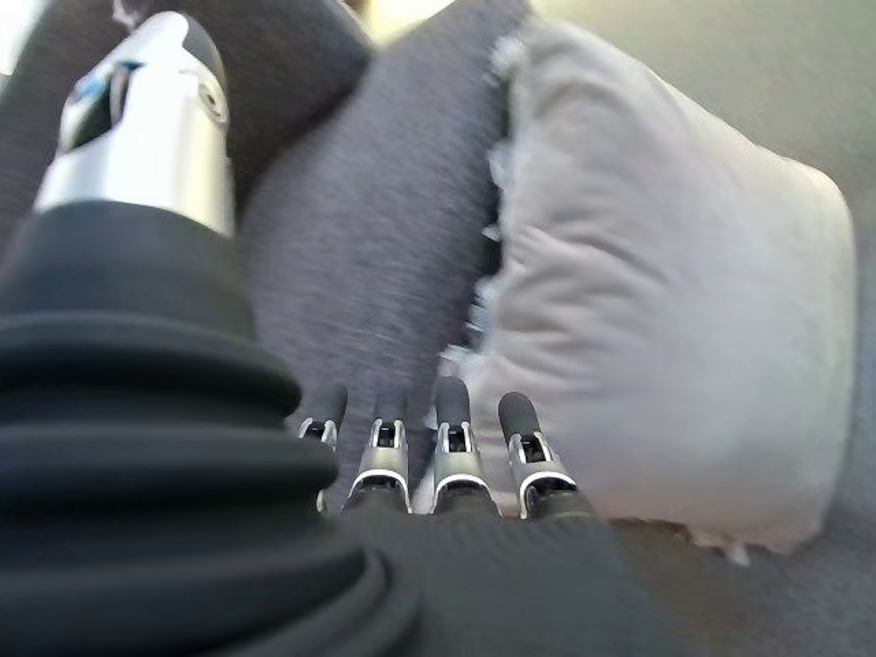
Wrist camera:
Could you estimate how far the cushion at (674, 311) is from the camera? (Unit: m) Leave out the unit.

0.276

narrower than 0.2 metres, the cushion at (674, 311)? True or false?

false

